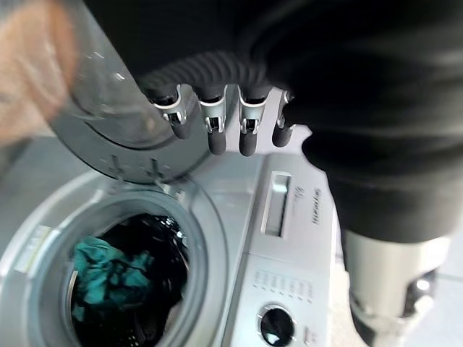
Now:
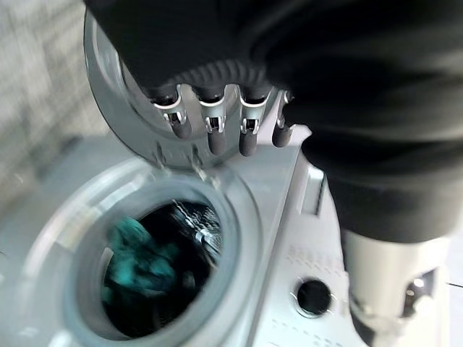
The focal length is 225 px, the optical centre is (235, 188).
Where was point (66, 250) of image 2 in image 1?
[24, 276]
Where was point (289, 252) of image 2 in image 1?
[254, 277]
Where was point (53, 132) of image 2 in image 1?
out of view
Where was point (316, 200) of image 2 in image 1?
[280, 217]
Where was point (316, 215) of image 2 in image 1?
[280, 234]
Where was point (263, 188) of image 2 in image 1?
[229, 204]
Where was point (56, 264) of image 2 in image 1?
[15, 291]
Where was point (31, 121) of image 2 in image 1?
out of view
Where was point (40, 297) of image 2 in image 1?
[4, 328]
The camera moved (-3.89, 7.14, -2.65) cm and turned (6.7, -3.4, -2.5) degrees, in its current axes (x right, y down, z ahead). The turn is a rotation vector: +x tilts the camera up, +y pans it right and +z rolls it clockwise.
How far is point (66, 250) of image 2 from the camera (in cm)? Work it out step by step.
Same point in image 1: (24, 276)
Lens distortion: small
Without the rotation = (24, 276) rotated by (-6.7, 3.4, 2.5) degrees = (34, 293)
Shift in y = 293 − 250 = 43 px
Pixels from centre = 293 − 188 = 105 px
Depth = (focal length × move down − pixels from centre × move ahead) ÷ shift = (225 × 7.14 − 105 × (-2.65)) ÷ 43 = (1606.5 − (-278.25)) ÷ 43 = 1884.75 ÷ 43 = 43.8 cm
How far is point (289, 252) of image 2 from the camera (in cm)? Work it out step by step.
Same point in image 1: (254, 277)
Lens distortion: small
Without the rotation = (254, 277) rotated by (-6.7, 3.4, 2.5) degrees = (264, 311)
Shift in y = 311 − 252 = 59 px
Pixels from centre = 311 − 188 = 123 px
Depth = (focal length × move down − pixels from centre × move ahead) ÷ shift = (225 × 7.14 − 123 × (-2.65)) ÷ 59 = (1606.5 − (-325.95)) ÷ 59 = 1932.45 ÷ 59 = 32.8 cm
